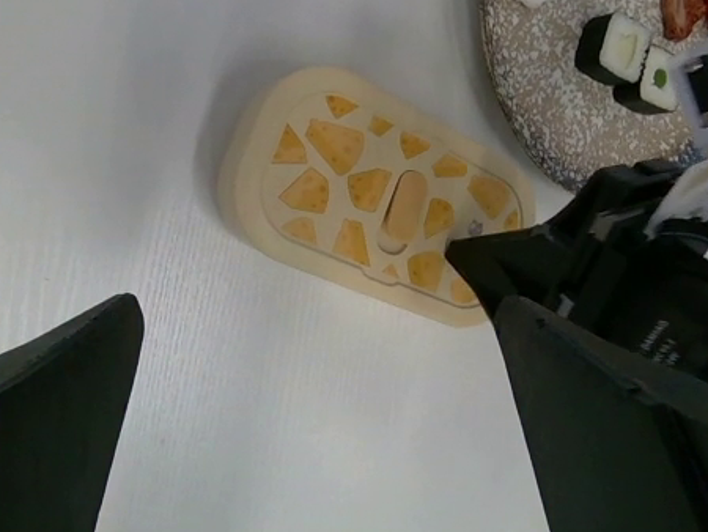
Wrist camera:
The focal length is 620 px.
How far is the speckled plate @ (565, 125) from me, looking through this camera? approximately 429 mm
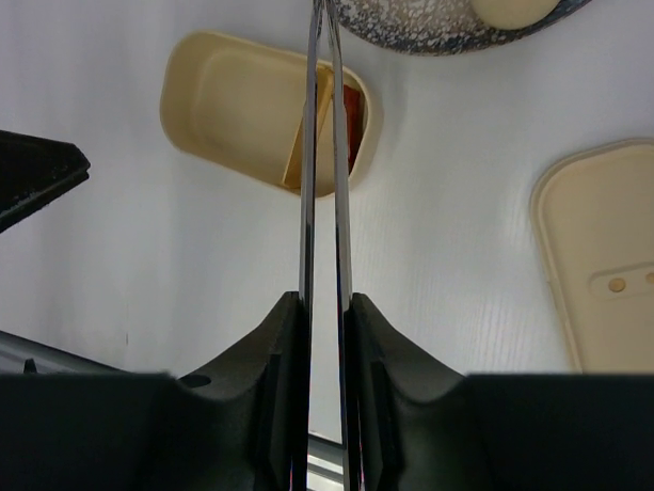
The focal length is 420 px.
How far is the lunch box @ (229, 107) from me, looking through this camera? approximately 381 mm
